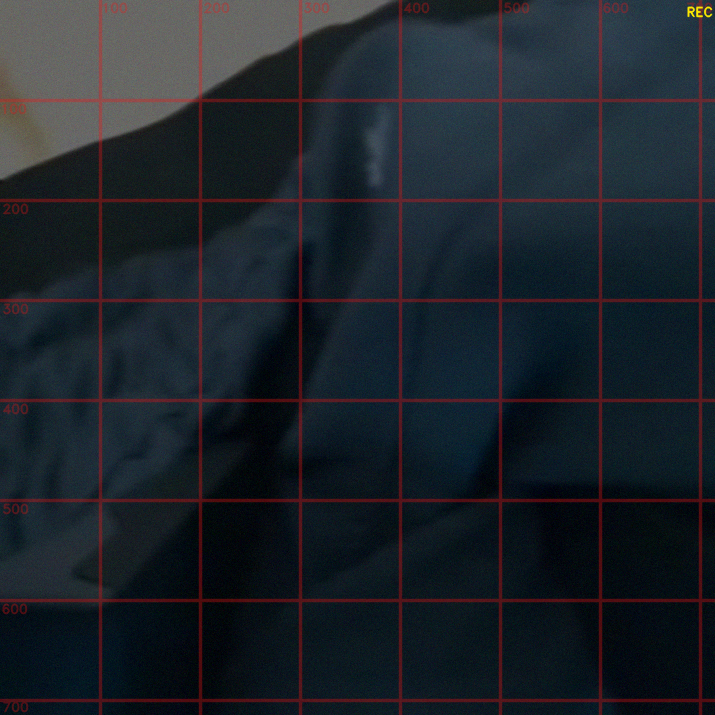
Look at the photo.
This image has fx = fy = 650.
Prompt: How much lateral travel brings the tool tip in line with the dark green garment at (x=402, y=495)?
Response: Left 0.2 cm

